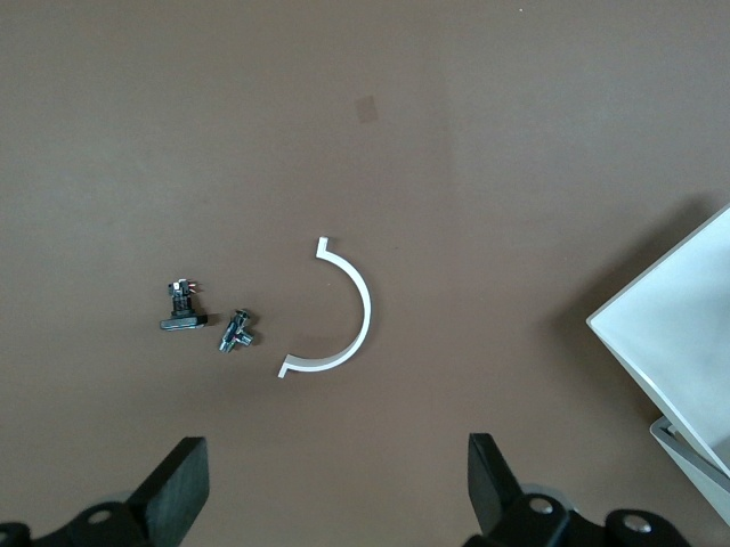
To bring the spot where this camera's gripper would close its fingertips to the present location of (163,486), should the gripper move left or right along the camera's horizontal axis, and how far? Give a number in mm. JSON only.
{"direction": "left", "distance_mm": 45}

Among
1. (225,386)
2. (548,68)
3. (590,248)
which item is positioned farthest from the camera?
(225,386)

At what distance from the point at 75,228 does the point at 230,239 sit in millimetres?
210

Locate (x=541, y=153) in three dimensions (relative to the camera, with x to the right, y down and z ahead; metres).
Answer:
(0.215, -0.156, 0.547)

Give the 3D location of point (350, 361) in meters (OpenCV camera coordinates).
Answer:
(-0.024, 0.113, 0.599)

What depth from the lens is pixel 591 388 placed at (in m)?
0.594

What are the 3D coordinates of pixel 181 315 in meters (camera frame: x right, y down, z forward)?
(-0.247, 0.049, 0.583)

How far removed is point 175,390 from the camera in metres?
0.615

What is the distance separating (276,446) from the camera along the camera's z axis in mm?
624

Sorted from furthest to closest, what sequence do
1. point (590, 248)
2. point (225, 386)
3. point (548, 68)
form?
point (225, 386) → point (590, 248) → point (548, 68)

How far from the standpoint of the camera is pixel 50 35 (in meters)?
0.544

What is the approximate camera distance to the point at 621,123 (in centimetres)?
53.7

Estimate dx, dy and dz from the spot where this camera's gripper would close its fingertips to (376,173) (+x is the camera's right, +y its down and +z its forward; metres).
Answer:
(0.021, -0.194, 0.394)

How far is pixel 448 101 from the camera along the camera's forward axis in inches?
21.29

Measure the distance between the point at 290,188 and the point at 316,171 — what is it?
0.132 ft

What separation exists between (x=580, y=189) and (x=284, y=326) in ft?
1.376

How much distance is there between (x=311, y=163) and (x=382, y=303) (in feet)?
0.663

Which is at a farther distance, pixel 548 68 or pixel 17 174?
pixel 17 174

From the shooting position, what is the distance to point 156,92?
1.808 feet

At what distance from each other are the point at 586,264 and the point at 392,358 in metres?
0.280

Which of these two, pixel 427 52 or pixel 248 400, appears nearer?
pixel 427 52

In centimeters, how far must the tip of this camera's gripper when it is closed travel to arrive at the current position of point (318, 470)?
51.2

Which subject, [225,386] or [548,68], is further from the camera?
[225,386]

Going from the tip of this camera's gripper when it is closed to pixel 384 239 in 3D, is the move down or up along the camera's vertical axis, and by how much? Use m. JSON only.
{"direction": "up", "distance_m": 0.112}

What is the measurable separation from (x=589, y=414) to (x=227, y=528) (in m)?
0.543

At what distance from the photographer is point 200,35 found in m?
0.538

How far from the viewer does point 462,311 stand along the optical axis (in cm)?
58.3
